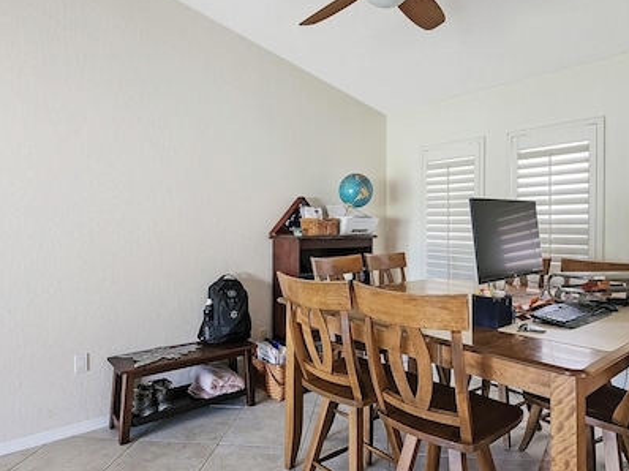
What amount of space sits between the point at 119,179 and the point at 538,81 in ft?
9.92

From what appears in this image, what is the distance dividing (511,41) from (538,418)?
2.36 meters

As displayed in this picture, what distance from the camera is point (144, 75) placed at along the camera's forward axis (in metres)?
2.94

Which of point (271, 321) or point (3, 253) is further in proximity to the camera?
point (271, 321)

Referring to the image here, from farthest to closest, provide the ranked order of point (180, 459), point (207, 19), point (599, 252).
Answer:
point (207, 19), point (599, 252), point (180, 459)

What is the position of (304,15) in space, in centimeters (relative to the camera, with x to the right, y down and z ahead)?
(-6, -149, 301)

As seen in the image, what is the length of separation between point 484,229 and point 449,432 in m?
0.92

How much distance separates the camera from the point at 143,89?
293 cm

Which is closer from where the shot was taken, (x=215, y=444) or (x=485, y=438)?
(x=485, y=438)

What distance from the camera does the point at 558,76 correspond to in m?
3.00

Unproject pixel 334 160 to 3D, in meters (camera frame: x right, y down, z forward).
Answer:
(0.20, -0.67, 3.93)

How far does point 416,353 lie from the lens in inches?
49.1

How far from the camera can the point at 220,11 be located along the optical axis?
3153mm

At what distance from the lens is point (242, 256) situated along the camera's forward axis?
11.0 ft

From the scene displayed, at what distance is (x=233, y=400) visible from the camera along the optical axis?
3.02 metres

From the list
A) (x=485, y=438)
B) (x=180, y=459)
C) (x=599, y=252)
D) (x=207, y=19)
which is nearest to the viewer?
(x=485, y=438)

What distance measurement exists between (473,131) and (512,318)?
92.0 inches

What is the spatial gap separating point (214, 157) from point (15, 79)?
3.91 ft

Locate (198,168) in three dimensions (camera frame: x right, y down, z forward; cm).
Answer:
(-83, -47, 314)

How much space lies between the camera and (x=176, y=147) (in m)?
3.04

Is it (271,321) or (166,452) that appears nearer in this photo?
(166,452)

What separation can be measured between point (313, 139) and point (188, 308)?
181cm

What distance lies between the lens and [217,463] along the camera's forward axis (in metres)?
2.18
